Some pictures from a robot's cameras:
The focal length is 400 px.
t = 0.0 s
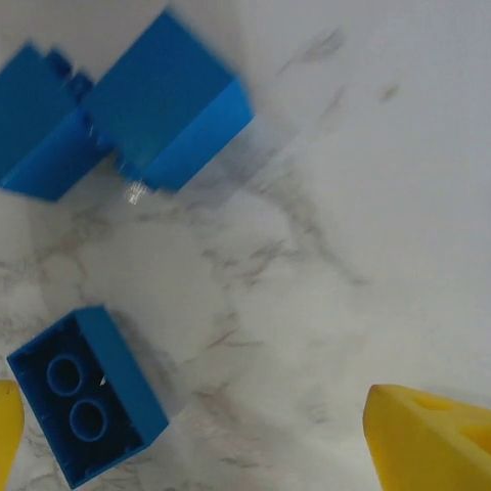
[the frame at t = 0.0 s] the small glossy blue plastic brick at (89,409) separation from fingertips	2.2 inches
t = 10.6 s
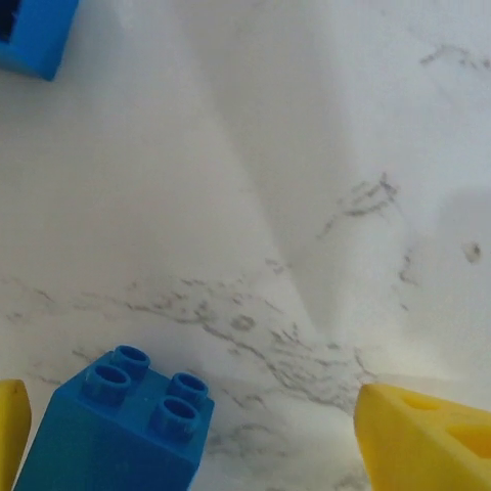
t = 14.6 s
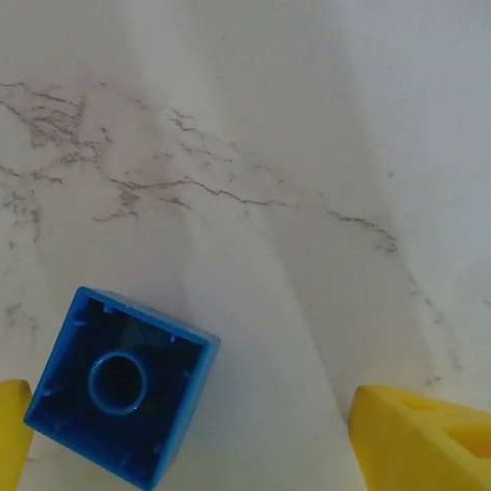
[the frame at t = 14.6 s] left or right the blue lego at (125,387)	Left
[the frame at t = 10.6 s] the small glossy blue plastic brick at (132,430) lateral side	Left
